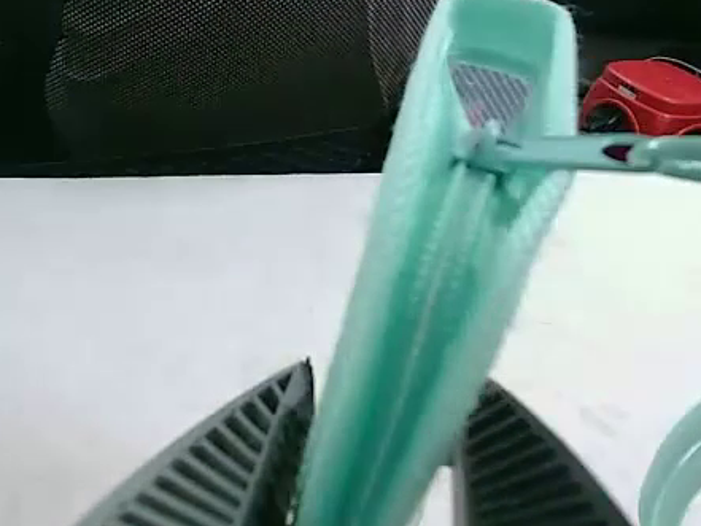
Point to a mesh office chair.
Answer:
(245,32)

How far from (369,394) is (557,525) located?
3.2 centimetres

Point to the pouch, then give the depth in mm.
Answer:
[434, 334], 108 mm

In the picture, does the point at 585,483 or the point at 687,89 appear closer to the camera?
the point at 585,483

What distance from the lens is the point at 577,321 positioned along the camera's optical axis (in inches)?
16.65

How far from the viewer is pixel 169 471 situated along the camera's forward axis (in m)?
0.110

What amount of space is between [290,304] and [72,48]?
36.5 centimetres

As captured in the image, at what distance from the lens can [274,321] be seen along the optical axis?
38.2 cm

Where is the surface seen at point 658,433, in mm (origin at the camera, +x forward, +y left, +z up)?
(361, -154, -85)

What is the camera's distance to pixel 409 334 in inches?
4.26

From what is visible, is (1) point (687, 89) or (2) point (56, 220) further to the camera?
(1) point (687, 89)

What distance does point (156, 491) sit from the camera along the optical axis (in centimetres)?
10.5

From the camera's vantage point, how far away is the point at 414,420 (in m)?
0.109

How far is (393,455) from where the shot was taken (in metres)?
0.111

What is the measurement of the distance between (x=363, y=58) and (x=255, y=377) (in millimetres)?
408

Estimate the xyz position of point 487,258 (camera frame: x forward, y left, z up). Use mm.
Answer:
(107, -20, 1)

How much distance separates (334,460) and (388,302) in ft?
0.086

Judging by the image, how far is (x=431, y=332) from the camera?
108mm

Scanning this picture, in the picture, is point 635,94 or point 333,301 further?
point 635,94
